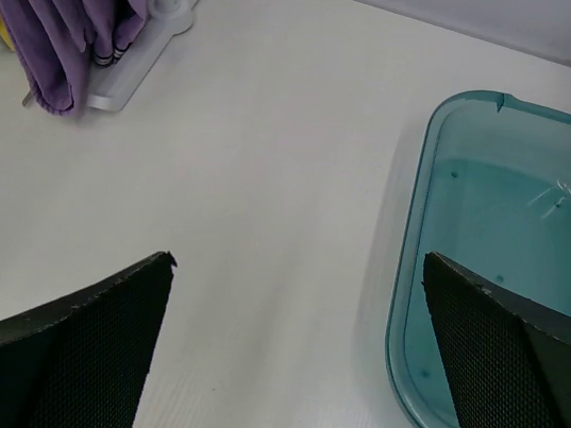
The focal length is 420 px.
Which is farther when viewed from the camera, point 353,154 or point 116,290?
point 353,154

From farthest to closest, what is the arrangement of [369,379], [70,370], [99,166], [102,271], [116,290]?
[99,166], [102,271], [369,379], [116,290], [70,370]

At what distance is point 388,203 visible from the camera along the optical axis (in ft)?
1.558

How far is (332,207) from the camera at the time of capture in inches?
18.49

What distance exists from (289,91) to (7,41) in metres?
0.341

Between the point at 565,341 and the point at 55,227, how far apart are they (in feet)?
1.548

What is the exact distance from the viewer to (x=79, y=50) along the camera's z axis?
46.5cm

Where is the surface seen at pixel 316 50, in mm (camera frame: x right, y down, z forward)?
(43, -230, 577)

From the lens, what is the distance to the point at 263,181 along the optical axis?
1.575 feet

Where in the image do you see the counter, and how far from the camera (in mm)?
[284,156], 496 mm

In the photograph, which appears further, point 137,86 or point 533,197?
point 137,86

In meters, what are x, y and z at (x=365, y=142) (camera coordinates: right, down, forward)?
(0.099, -0.089, 0.512)

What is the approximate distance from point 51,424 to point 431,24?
68.0 centimetres

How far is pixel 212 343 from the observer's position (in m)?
0.401

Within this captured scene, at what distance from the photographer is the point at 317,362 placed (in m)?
0.397

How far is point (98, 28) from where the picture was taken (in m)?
0.468

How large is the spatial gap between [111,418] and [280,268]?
1.083ft

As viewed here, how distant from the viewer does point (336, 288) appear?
1.407 feet
